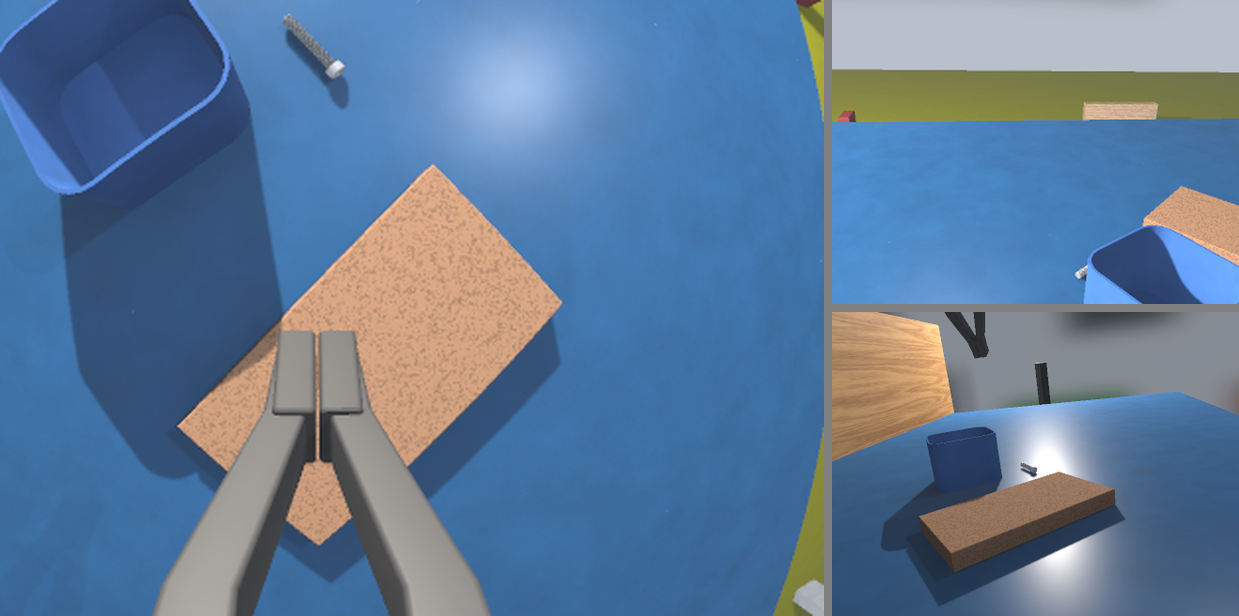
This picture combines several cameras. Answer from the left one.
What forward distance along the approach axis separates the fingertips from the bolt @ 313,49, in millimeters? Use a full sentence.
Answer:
Looking down the gripper's axis, the fingertips are behind the bolt @ 313,49 by 261 millimeters.
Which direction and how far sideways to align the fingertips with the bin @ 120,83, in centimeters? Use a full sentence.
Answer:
The left-right offset of the bin @ 120,83 with respect to the end effector is 13.6 centimeters left.
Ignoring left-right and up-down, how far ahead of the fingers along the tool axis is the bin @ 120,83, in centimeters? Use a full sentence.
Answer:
Along the gripper's pointing direction, the bin @ 120,83 lies ahead of the fingertips by 25.7 centimeters.
